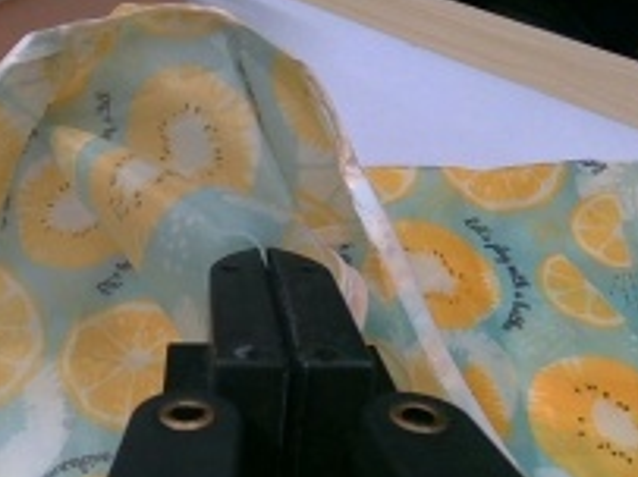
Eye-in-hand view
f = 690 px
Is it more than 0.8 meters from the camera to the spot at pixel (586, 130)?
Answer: Nope
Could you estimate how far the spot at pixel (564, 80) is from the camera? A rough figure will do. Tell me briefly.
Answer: About 0.40 meters from the camera.
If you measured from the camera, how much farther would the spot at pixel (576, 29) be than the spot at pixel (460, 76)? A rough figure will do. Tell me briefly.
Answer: Just about 1.19 meters.
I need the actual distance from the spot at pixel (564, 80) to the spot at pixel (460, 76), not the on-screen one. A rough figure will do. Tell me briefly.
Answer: Roughly 0.08 meters in a straight line.
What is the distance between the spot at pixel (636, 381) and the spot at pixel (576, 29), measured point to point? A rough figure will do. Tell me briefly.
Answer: Roughly 1.47 meters.
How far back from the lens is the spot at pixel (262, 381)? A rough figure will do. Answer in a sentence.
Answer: Its depth is about 0.08 meters.
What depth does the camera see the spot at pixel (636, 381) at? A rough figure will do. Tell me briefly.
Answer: 0.23 meters, roughly.
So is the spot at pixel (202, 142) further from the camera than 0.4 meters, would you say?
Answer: Nope
